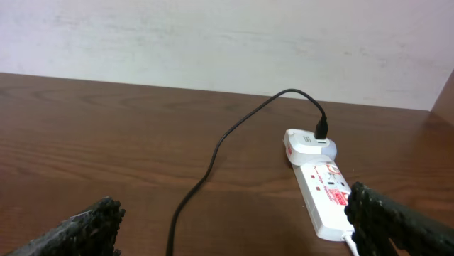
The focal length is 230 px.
Query: Ignoring left-right and up-down, how far ahead of the fingers along the gripper's axis is the white adapter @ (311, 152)?
Result: 216 mm.
Query: Lateral shift needed to align the end effector with the white adapter?
Result: Right by 123 mm.
